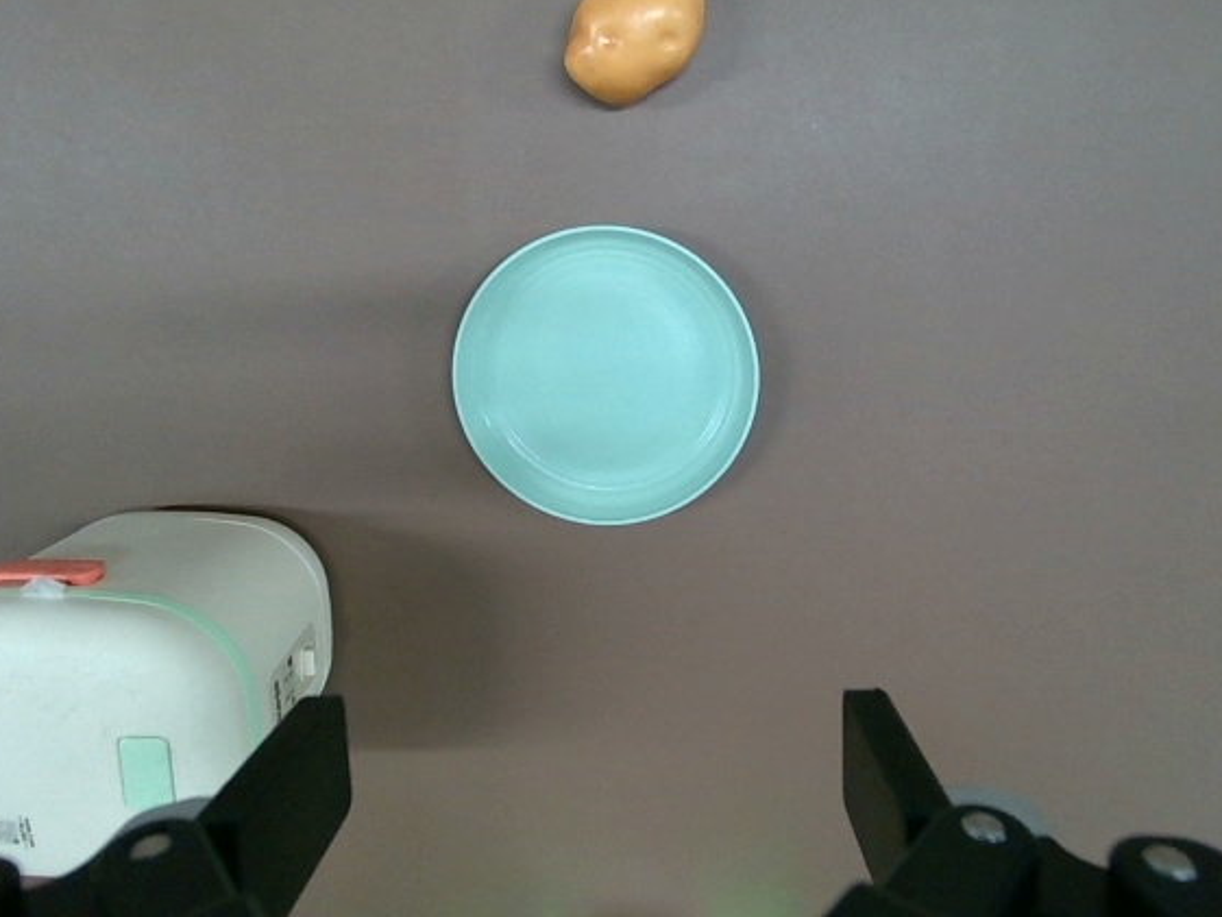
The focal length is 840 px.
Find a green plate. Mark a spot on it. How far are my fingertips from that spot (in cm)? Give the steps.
Where the fingertips would meet: at (603, 684), depth ≈ 15.5 cm
Green plate: at (606, 373), depth ≈ 56.4 cm
Forward = object depth − fingertip depth = 56.4 − 15.5 = 40.9 cm
Right of the fingertips ≈ -2.4 cm
Down from the fingertips ≈ -6.8 cm
Total distance = √(forward² + right² + down²) = √(40.9² + (-2.4)² + (-6.8)²) = 41.5 cm
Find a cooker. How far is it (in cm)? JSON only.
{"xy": [125, 680], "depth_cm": 42.7}
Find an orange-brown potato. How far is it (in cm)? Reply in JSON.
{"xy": [637, 29], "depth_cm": 47.8}
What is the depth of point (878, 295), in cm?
56.0
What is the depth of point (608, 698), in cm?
63.1
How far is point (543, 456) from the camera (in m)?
0.576
